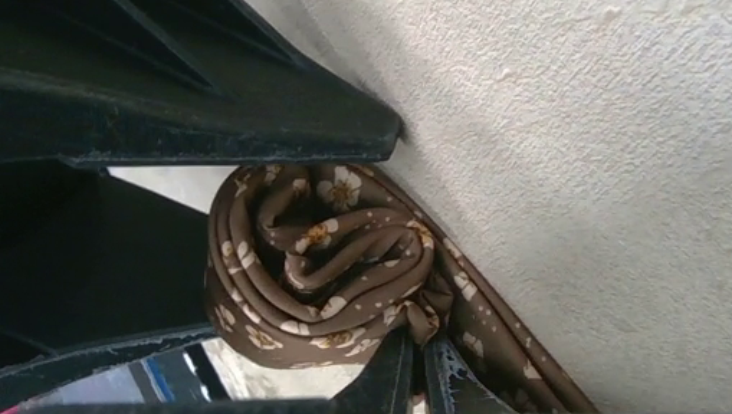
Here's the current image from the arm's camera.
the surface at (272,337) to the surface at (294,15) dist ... 3.3 in
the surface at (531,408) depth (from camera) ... 5.0 in
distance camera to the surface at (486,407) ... 3.6 in
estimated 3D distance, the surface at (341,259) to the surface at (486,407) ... 2.1 in
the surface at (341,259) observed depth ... 5.3 in
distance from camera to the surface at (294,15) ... 6.5 in
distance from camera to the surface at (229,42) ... 5.5 in
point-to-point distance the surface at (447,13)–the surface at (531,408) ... 3.2 in
